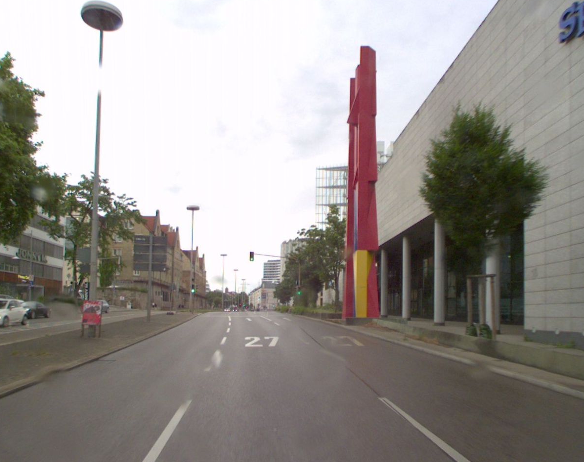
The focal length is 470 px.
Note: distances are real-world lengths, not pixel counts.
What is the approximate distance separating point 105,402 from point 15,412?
121 centimetres

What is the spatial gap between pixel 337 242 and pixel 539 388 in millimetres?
35389

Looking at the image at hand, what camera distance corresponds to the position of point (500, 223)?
14.8 m

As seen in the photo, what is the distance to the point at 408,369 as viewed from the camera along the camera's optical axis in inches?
396

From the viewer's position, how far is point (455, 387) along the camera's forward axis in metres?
8.10

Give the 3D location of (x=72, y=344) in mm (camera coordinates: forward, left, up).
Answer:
(13499, 6612, -3348)

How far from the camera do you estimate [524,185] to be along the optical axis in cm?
1428

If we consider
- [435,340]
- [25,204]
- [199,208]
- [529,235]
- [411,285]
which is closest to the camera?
[435,340]

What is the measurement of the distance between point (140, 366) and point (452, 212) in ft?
33.1

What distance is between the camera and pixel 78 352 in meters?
12.2

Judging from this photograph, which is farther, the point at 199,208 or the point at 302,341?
the point at 199,208

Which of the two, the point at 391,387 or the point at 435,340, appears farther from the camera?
the point at 435,340

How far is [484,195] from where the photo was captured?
15055 millimetres

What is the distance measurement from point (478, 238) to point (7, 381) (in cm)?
1276

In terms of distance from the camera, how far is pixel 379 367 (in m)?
10.4

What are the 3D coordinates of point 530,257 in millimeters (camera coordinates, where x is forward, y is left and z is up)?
(19880, -9565, -1164)

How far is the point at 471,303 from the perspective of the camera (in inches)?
583

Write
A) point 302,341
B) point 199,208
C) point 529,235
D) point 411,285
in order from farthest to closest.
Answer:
point 199,208 > point 411,285 > point 529,235 > point 302,341

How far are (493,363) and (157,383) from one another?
717 cm

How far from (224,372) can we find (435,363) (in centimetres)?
492

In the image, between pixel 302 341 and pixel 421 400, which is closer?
pixel 421 400

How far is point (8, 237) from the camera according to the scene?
117 ft

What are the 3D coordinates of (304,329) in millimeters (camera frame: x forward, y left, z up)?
(23414, -553, -4909)
